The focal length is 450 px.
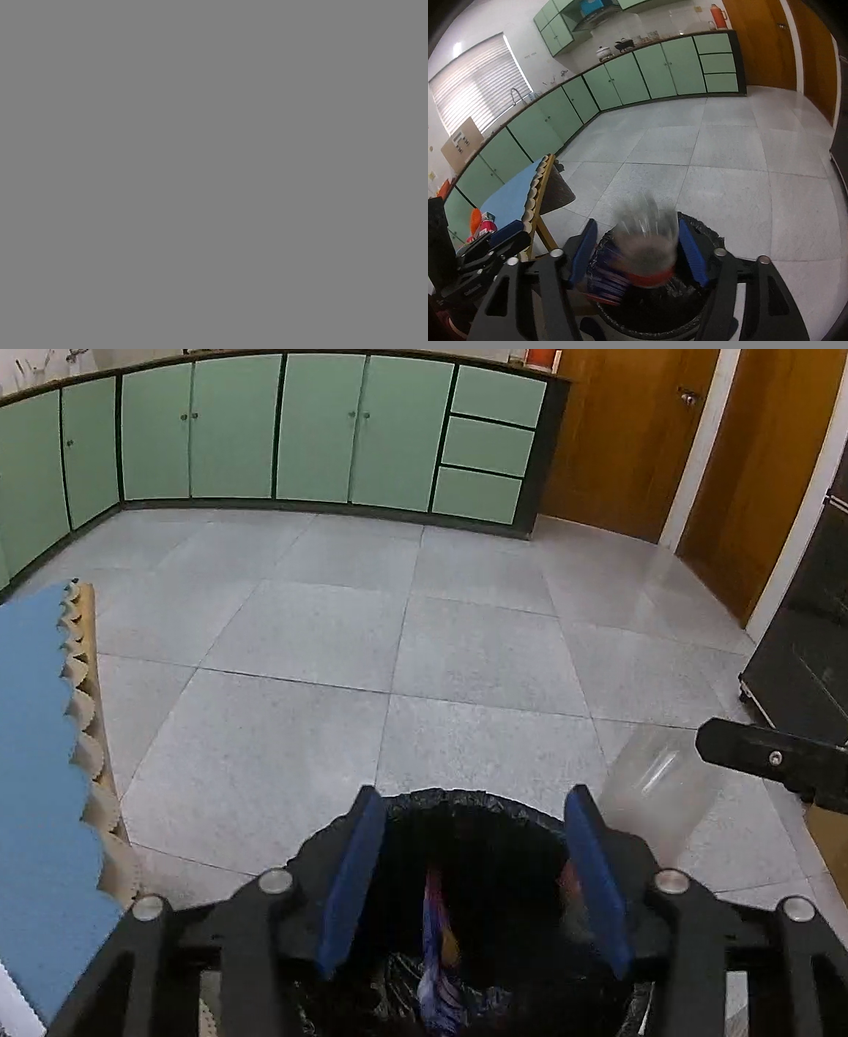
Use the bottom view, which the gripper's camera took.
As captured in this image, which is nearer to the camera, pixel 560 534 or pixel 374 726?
pixel 374 726

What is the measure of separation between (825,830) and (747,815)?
257 mm

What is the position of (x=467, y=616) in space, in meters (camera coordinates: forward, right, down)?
(1.334, 0.129, -0.229)

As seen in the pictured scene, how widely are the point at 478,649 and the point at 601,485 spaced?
168.3 cm

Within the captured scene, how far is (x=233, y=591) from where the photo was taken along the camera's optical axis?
130.1cm

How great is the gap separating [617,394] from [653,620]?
4.551 ft

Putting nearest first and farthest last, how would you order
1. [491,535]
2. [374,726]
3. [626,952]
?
[626,952] < [374,726] < [491,535]

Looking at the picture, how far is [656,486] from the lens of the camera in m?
2.174

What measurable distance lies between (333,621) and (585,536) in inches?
61.79

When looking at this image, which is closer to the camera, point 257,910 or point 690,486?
point 257,910

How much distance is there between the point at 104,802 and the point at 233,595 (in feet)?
4.132

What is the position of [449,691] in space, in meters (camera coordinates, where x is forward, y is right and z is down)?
(1.067, 0.062, -0.005)

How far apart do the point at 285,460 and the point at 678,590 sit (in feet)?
6.216

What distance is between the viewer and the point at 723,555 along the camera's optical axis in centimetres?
191.8

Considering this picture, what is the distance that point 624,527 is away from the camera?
2.361 meters

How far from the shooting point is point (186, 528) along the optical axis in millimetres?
1681

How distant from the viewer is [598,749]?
0.970 metres

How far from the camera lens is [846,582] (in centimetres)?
76.1

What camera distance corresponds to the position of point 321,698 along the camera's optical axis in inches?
38.94

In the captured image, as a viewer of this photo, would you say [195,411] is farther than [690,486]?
No

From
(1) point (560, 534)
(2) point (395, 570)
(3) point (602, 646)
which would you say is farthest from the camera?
(1) point (560, 534)

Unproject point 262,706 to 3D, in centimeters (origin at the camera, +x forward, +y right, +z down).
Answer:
(94.3, -35.5, 3.1)

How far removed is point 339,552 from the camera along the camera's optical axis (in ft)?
5.234
